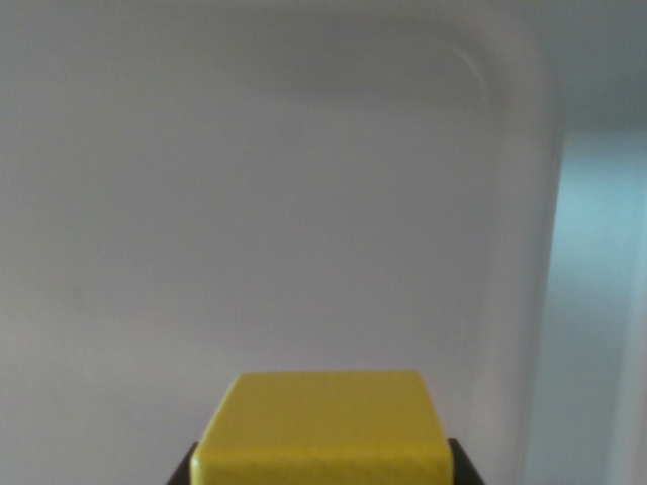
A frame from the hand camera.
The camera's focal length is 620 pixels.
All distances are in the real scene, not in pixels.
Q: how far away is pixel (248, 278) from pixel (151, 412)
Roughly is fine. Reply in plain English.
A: In the real scene, pixel (151, 412) and pixel (248, 278) are separated by 105 mm, point to point.
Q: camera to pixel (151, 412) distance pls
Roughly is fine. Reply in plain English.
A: Relative to the camera, pixel (151, 412) sits at a depth of 386 mm.
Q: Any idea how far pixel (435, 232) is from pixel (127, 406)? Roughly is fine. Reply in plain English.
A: The Euclidean distance from pixel (435, 232) to pixel (127, 406) measures 217 mm.
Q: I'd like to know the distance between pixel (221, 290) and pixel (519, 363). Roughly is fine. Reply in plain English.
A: A string stretched from pixel (221, 290) to pixel (519, 363) would measure 183 mm.
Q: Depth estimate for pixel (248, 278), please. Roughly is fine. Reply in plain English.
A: Along the camera's viewing axis, pixel (248, 278) is 372 mm out.
